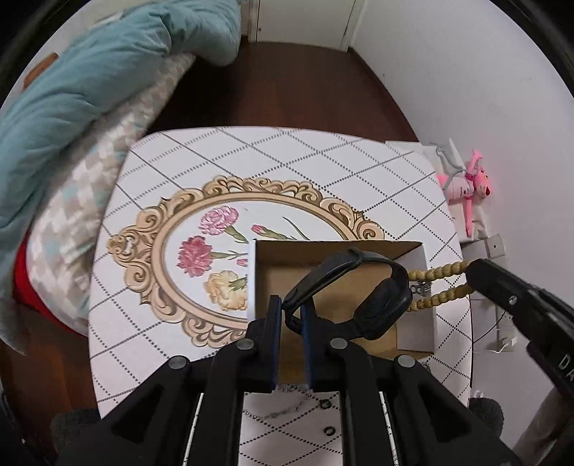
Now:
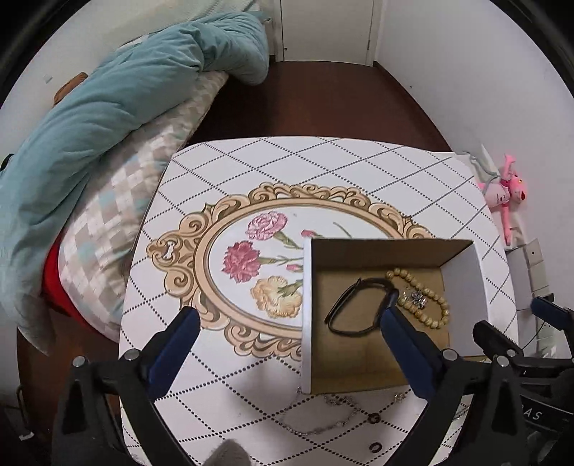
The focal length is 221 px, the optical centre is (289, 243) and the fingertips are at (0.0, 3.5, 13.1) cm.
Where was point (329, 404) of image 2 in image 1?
[282, 391]
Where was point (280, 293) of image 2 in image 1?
[231, 287]
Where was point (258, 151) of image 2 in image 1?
[214, 142]
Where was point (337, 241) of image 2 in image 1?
[281, 242]
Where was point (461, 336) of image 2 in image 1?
[408, 332]
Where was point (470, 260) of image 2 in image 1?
[417, 261]
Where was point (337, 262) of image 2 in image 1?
[281, 260]
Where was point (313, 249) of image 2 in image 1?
[258, 249]
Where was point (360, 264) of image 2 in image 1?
[304, 262]
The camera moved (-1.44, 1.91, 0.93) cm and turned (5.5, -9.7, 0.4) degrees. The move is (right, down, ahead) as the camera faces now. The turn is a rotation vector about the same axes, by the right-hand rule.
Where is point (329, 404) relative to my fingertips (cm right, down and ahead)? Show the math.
Same point in image 1: (282, 391)
Lens distortion: too large to triangulate
Estimated depth ~ 17.4 cm
Right of the camera ~ 4.1 cm
Down from the camera ~ 16.0 cm
From the fingertips = (right, down, depth) - fingertips = (4.1, 16.0, 17.4) - (0.0, 3.5, 13.1) = (4.1, 12.5, 4.3) cm
Would closing now pinch that exact spot? no
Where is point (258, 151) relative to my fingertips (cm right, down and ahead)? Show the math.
Same point in image 1: (214, 142)
Lens distortion: too large to triangulate
Estimated depth ~ 32.1 cm
Right of the camera ~ -4.8 cm
Down from the camera ~ -14.5 cm
From the fingertips = (right, down, depth) - fingertips = (-4.8, -14.5, 32.1) - (0.0, 3.5, 13.1) = (-4.8, -18.0, 19.0) cm
Would closing now pinch that exact spot? no
